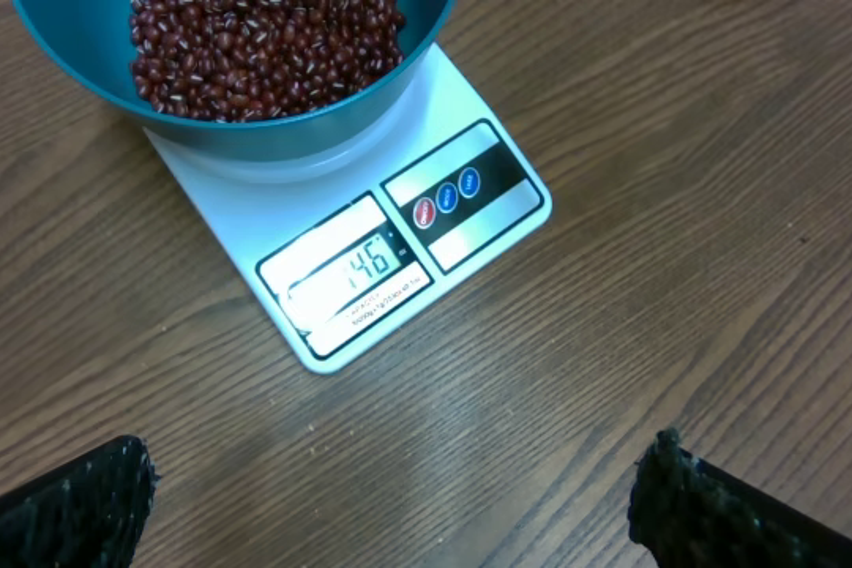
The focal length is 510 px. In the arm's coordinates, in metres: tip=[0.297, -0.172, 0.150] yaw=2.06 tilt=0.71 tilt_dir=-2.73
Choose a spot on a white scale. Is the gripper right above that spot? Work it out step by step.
White scale: pixel (360, 226)
Going straight down, the gripper lands at: (378, 437)
Gap right in the image ≈ -0.012 m
Gap up in the image ≈ 0.099 m
Image right, in the arm's axes = (cos(yaw), sin(yaw)) = (cos(2.06), sin(2.06)) = (-0.470, 0.883)
Image up, in the arm's axes = (-sin(yaw), cos(yaw)) = (-0.883, -0.470)
Move = gap right × image right + gap up × image up = -0.012 × (-0.470, 0.883) + 0.099 × (-0.883, -0.470) = (-0.082, -0.057) m
Goal = tip + move = (0.297, -0.172) + (-0.082, -0.057) = (0.215, -0.229) m
Length of the move = √((-0.082)² + (-0.057)²) = 0.100 m
Lined up (within 0.02 m)? 0.100 ≥ 0.02, so no
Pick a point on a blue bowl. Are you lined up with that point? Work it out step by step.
Blue bowl: pixel (79, 30)
Going straight down, the gripper lands at: (378, 437)
Gap right in the image ≈ -0.125 m
Gap up in the image ≈ 0.158 m
Image right, in the arm's axes = (cos(yaw), sin(yaw)) = (cos(2.06), sin(2.06)) = (-0.470, 0.883)
Image up, in the arm's axes = (-sin(yaw), cos(yaw)) = (-0.883, -0.470)
Move = gap right × image right + gap up × image up = -0.125 × (-0.470, 0.883) + 0.158 × (-0.883, -0.470) = (-0.081, -0.185) m
Goal = tip + move = (0.297, -0.172) + (-0.081, -0.185) = (0.216, -0.357) m
Length of the move = √((-0.081)² + (-0.185)²) = 0.202 m
Lined up (within 0.02 m)? 0.202 ≥ 0.02, so no
